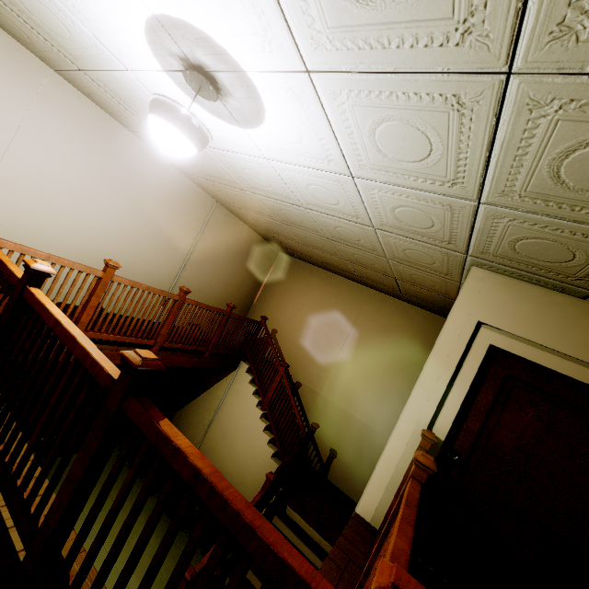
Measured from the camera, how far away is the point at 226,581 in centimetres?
419

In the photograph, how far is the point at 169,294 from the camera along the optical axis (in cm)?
429

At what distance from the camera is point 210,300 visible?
7.07 meters

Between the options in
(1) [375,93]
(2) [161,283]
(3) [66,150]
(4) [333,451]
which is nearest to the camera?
(1) [375,93]

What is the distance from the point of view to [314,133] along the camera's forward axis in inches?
87.0

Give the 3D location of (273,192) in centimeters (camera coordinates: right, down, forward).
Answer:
(-27, -135, 391)

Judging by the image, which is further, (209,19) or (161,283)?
(161,283)

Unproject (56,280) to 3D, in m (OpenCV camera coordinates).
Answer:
(-2.51, -0.15, 3.11)

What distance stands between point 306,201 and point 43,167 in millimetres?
3420

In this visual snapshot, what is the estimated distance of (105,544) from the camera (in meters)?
4.54

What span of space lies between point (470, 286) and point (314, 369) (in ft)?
15.7

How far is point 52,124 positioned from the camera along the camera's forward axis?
370 cm

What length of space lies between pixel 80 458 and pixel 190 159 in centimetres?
406

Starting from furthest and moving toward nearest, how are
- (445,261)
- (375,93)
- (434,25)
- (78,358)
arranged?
(445,261)
(375,93)
(78,358)
(434,25)

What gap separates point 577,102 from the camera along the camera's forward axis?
117cm

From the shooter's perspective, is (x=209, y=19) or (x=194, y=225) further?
(x=194, y=225)

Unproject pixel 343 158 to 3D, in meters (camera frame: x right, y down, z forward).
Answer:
(0.39, -1.08, 2.34)

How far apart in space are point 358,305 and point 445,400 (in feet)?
14.2

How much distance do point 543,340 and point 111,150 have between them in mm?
5788

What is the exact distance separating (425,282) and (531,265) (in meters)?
1.95

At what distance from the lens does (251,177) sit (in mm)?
3748

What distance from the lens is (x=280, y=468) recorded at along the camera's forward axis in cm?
477

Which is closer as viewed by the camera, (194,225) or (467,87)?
(467,87)
